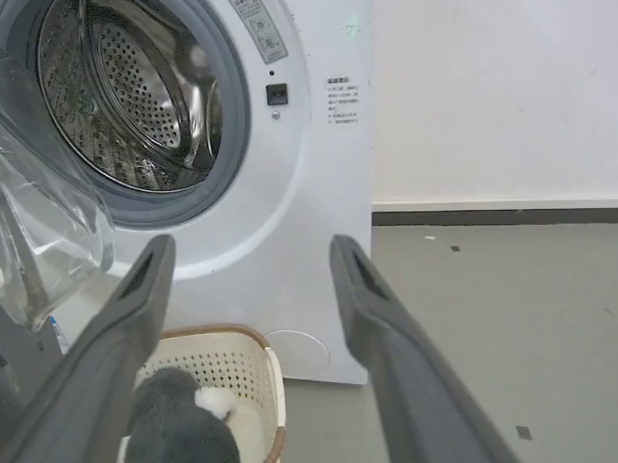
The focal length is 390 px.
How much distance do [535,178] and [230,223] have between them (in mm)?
769

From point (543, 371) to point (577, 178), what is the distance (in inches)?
19.30

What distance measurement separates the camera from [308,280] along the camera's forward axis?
522 mm

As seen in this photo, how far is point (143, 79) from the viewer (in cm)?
78.0

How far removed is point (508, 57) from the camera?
0.82 m

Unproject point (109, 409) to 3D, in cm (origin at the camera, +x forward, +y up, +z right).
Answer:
(6.4, -3.1, -3.5)

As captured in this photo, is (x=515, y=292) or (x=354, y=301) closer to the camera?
(x=354, y=301)

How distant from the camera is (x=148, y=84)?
0.78 meters

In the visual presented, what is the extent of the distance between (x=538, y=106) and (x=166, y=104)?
30.80 inches

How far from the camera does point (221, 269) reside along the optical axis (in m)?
0.52

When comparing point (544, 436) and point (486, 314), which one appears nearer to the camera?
point (544, 436)

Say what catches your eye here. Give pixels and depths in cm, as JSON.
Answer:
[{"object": "steel drum", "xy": [135, 94], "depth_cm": 79.9}, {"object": "grey-and-white plush toy", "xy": [179, 436], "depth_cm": 45.4}, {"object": "grey-blue gasket", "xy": [236, 116], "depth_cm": 42.6}]

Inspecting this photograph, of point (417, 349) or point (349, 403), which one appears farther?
point (349, 403)

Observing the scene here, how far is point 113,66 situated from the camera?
30.51 inches

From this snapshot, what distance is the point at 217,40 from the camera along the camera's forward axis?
1.260 ft

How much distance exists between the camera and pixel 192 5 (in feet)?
1.21

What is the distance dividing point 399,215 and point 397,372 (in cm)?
97.0

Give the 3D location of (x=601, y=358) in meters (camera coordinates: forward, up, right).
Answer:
(0.698, -0.208, 0.475)
